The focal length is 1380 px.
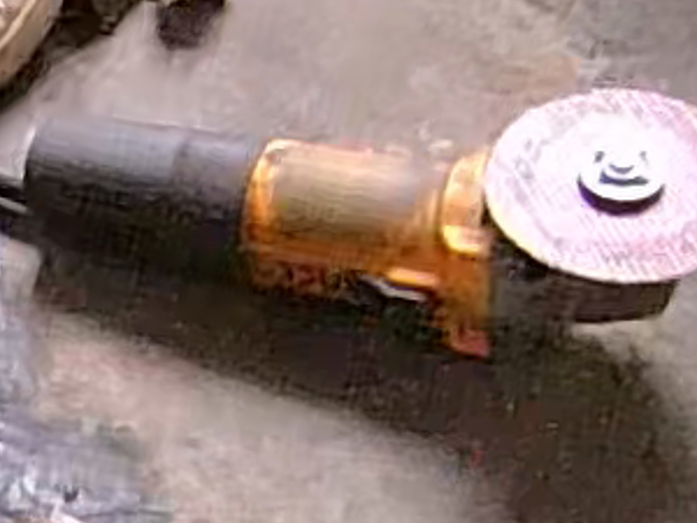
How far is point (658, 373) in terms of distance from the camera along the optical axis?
1.834 ft

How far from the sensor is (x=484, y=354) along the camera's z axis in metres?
0.564

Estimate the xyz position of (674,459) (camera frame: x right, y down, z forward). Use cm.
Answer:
(12.5, 7.6, 53.6)

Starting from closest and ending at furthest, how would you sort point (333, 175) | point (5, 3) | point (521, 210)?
1. point (521, 210)
2. point (333, 175)
3. point (5, 3)

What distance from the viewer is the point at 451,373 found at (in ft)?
1.836

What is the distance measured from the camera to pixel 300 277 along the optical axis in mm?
545

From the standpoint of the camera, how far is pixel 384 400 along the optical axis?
55.3cm

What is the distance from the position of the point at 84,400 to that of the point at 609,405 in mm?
210

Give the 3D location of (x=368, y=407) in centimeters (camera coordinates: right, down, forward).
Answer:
(0.8, 5.9, 55.2)

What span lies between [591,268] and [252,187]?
0.471 ft

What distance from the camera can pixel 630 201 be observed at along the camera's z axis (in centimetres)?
49.1

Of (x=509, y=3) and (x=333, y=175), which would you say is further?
(x=509, y=3)

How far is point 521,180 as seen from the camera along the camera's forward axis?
19.86 inches

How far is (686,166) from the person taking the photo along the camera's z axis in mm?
498

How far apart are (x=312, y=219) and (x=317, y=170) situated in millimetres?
24

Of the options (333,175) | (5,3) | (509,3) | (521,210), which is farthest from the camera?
(509,3)

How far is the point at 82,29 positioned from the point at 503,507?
1.113 ft

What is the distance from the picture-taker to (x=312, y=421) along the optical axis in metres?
0.547

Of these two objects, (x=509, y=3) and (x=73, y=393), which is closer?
(x=73, y=393)

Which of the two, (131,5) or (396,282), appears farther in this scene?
(131,5)

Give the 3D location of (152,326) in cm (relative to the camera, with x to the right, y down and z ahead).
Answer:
(-8.2, 2.7, 57.3)

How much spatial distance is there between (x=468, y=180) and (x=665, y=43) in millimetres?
212

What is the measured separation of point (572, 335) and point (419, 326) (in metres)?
0.062
